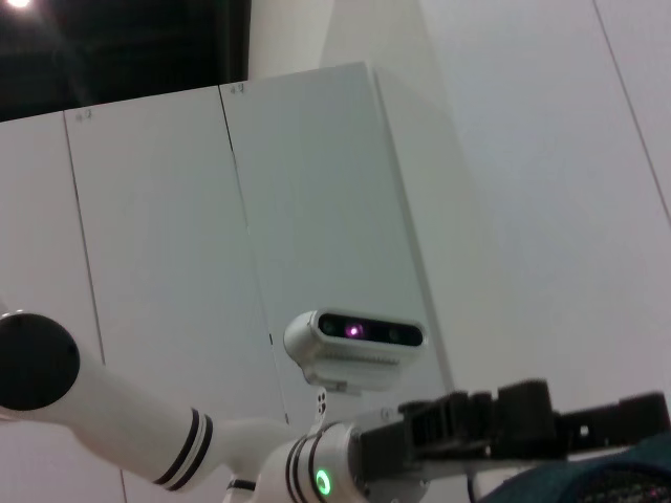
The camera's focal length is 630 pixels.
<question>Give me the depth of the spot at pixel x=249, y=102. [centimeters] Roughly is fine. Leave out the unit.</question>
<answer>145</answer>
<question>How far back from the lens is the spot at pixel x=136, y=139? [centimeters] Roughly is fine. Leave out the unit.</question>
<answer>138</answer>
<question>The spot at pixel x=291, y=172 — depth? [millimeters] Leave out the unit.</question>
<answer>1404</answer>
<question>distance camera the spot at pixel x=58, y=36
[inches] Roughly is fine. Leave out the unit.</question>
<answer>153</answer>
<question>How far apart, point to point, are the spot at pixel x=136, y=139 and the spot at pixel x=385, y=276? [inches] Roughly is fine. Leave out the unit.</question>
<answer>24</answer>
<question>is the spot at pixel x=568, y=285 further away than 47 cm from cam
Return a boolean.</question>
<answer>True</answer>
